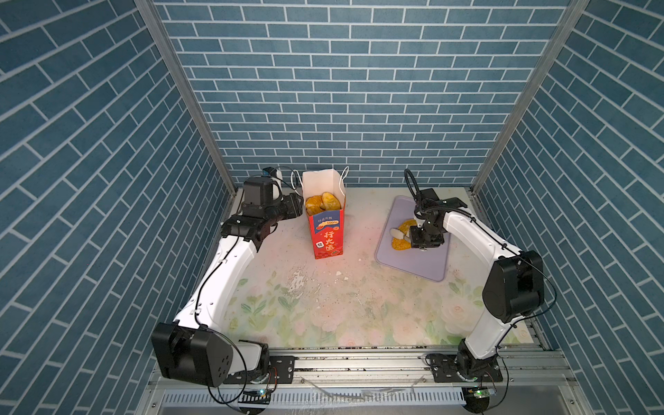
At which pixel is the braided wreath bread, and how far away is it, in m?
(313, 207), 0.968 m
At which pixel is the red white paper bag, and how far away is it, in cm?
(323, 192), 102.8 cm
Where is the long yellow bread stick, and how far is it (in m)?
(329, 202), 0.987 m
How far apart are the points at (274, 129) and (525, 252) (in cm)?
93.4
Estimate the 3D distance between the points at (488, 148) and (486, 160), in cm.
5.9
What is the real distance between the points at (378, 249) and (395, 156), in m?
0.427
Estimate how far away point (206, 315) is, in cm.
41.3
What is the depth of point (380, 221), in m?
1.113
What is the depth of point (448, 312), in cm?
86.7
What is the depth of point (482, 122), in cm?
101.7
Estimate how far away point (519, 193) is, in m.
0.968
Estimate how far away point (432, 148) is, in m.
1.109
